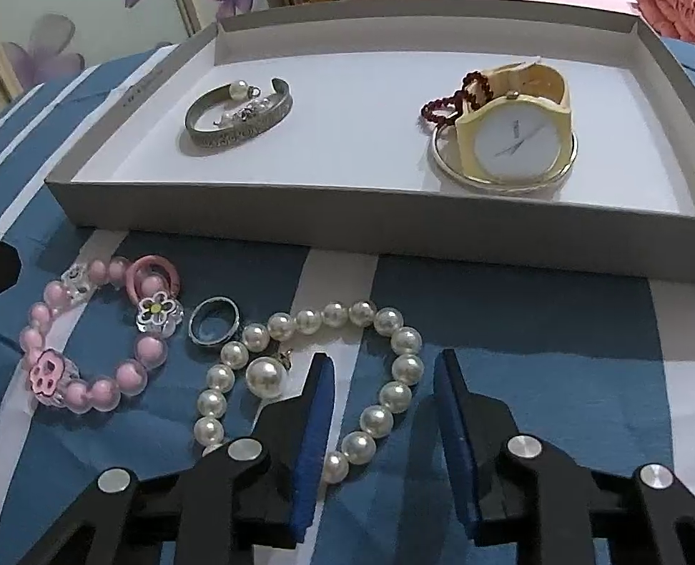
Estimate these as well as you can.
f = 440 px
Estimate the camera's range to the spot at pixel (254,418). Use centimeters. 13.6 centimeters.
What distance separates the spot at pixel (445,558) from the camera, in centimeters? 10.0 centimeters.
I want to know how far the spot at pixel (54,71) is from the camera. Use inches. 33.6 inches.
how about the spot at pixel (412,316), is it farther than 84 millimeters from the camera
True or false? True.
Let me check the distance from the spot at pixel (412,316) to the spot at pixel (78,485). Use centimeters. 13.9 centimeters.
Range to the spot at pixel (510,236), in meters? 0.137 meters.
